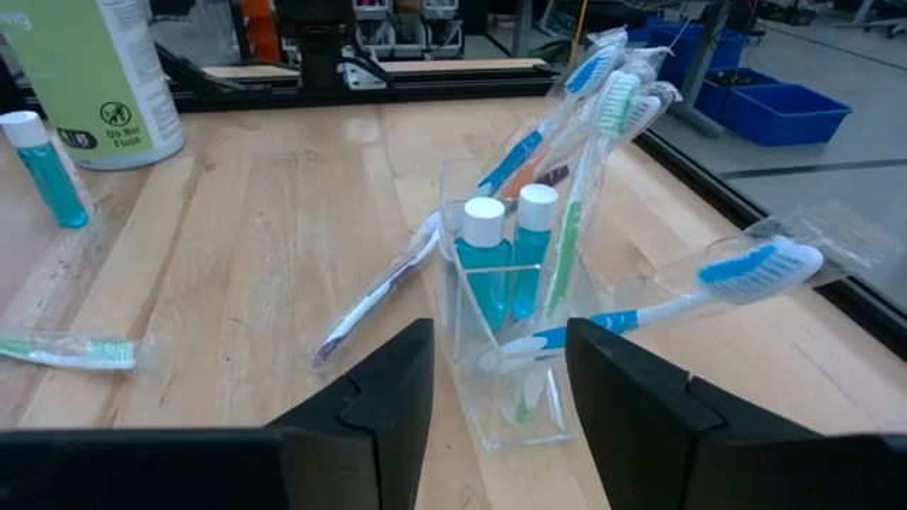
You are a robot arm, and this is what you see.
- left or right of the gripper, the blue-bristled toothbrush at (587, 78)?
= right
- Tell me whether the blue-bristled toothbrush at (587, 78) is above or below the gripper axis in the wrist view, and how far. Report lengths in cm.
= up 5.9
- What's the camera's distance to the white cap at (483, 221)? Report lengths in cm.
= 23.8
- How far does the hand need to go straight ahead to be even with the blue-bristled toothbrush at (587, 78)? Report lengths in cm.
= 15.9
